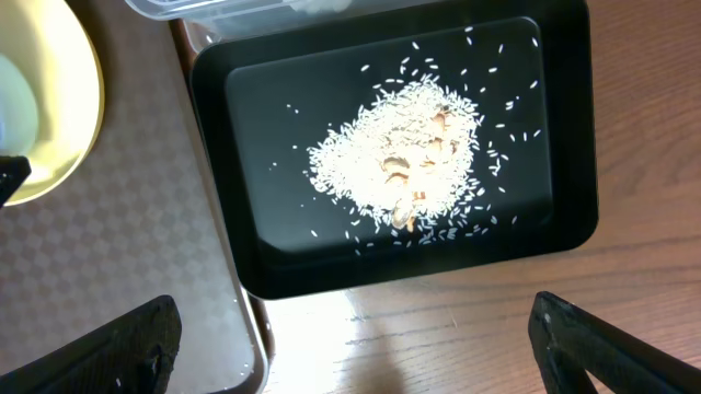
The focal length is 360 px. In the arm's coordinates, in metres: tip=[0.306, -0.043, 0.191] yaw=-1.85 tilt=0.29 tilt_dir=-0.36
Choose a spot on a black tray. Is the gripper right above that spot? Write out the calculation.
Black tray: at (259, 74)
Where the gripper would land: (342, 203)
Error right in the picture ≈ -0.066 m
Error up in the picture ≈ 0.103 m
Picture right, in the arm's axes = (cos(yaw), sin(yaw)) = (cos(-1.85), sin(-1.85)) = (-0.276, -0.961)
Picture up, in the arm's axes = (-sin(yaw), cos(yaw)) = (0.961, -0.276)
Move = error right × picture right + error up × picture up = -0.066 × (-0.276, -0.961) + 0.103 × (0.961, -0.276) = (0.117, 0.035) m
New position = tip + move = (0.306, -0.043) + (0.117, 0.035) = (0.423, -0.008) m
Length of the move = √(0.117² + 0.035²) = 0.122 m
Lined up (within 0.02 m)? 0.122 ≥ 0.02, so no
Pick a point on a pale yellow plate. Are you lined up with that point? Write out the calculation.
Pale yellow plate: at (45, 42)
Where the gripper would land: (342, 203)
Error right in the picture ≈ -0.225 m
Error up in the picture ≈ 0.125 m
Picture right, in the arm's axes = (cos(yaw), sin(yaw)) = (cos(-1.85), sin(-1.85)) = (-0.276, -0.961)
Picture up, in the arm's axes = (-sin(yaw), cos(yaw)) = (0.961, -0.276)
Move = error right × picture right + error up × picture up = -0.225 × (-0.276, -0.961) + 0.125 × (0.961, -0.276) = (0.182, 0.182) m
New position = tip + move = (0.306, -0.043) + (0.182, 0.182) = (0.488, 0.139) m
Length of the move = √(0.182² + 0.182²) = 0.257 m
Lined up (within 0.02 m)? 0.257 ≥ 0.02, so no
